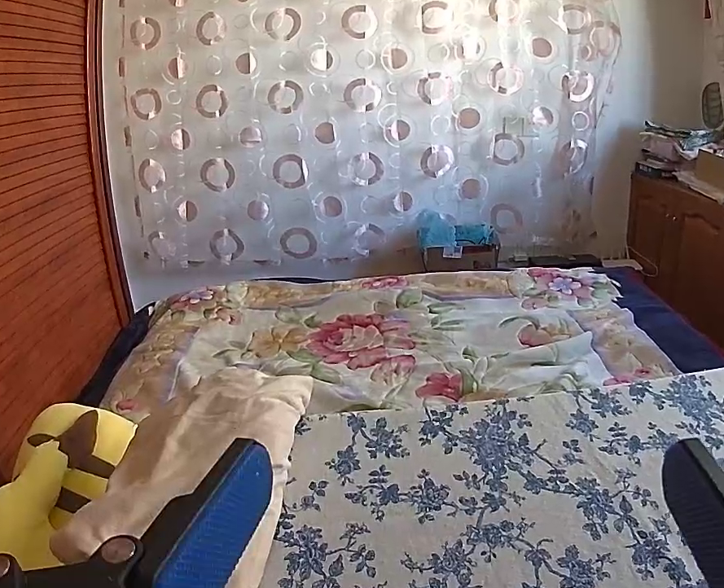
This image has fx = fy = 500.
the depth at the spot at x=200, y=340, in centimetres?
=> It's roughly 117.1 centimetres from the lens.
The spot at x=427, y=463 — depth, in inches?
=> Approximately 16.2 inches.
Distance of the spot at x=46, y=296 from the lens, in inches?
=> 34.7 inches from the camera.
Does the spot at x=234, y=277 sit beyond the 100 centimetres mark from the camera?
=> Yes
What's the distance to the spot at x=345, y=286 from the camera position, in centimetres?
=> It's about 144.8 centimetres away.
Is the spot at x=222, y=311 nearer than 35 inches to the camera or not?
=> No
